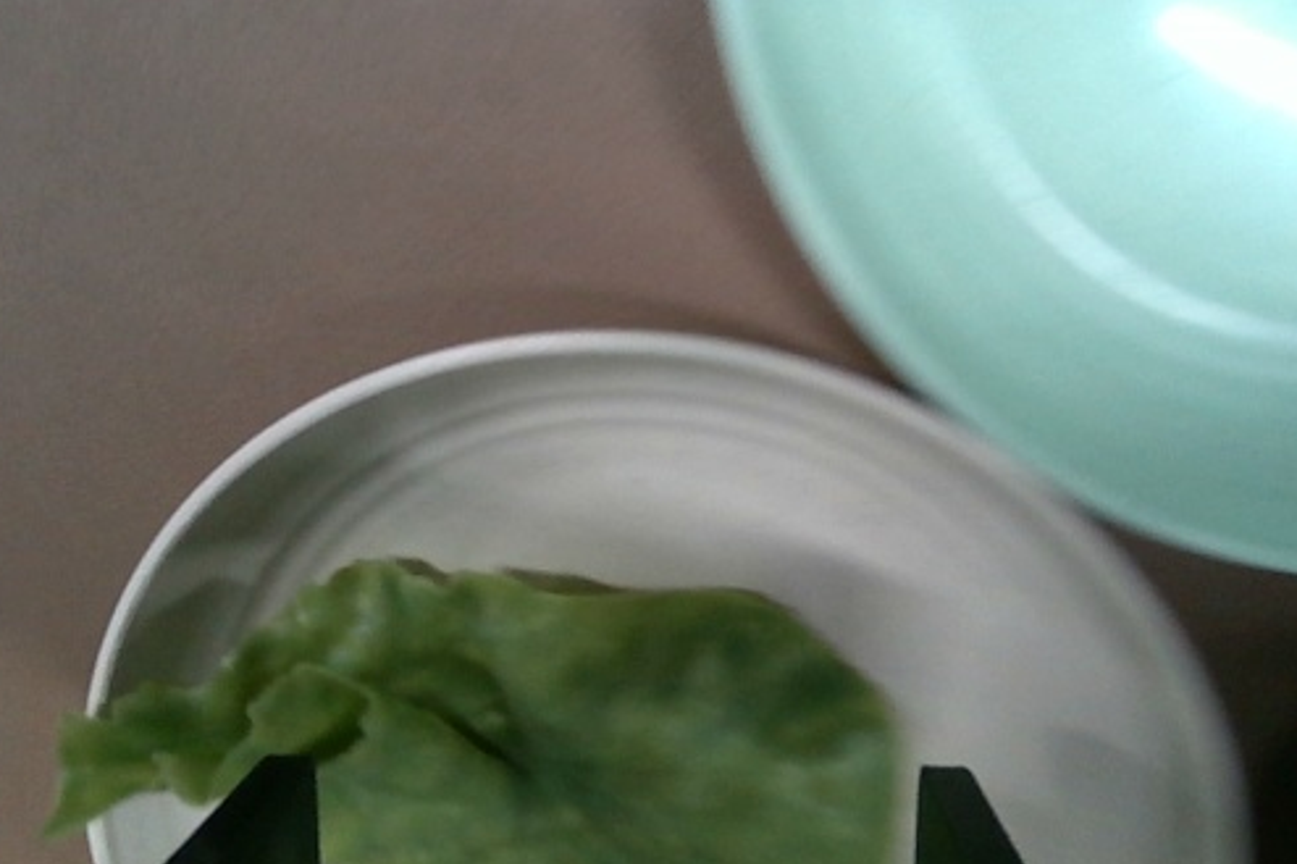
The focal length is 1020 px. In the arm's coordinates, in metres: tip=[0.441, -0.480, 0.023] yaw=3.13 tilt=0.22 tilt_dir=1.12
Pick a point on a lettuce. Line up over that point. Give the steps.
Lettuce: pixel (623, 799)
Where the gripper would land: (628, 772)
Gap right in the picture ≈ -0.001 m
Gap up in the picture ≈ -0.007 m
Picture right, in the arm's axes = (cos(yaw), sin(yaw)) = (cos(3.13), sin(3.13)) = (-1.000, 0.012)
Picture up, in the arm's axes = (-sin(yaw), cos(yaw)) = (-0.012, -1.000)
Move = gap right · picture right + gap up · picture up = -0.001 · (-1.000, 0.012) + (-0.007) · (-0.012, -1.000) = (0.001, 0.007) m
Goal = tip + move = (0.441, -0.480) + (0.001, 0.007) = (0.442, -0.473) m
Distance to move = √(0.001² + 0.007²) = 0.007 m
Lined up to begin with (within 0.02 m)? 0.007 < 0.02, so yes
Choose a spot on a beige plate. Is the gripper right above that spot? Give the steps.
Beige plate: pixel (623, 405)
Where the gripper would land: (628, 772)
Gap right in the picture ≈ 0.000 m
Gap up in the picture ≈ 0.062 m
Picture right, in the arm's axes = (cos(yaw), sin(yaw)) = (cos(3.13), sin(3.13)) = (-1.000, 0.012)
Picture up, in the arm's axes = (-sin(yaw), cos(yaw)) = (-0.012, -1.000)
Move = gap right · picture right + gap up · picture up = 0.000 · (-1.000, 0.012) + 0.062 · (-0.012, -1.000) = (-0.001, -0.062) m
Goal = tip + move = (0.441, -0.480) + (-0.001, -0.062) = (0.440, -0.542) m
Distance to move = √((-0.001)² + (-0.062)²) = 0.062 m
Lined up (within 0.02 m)? 0.062 ≥ 0.02, so no
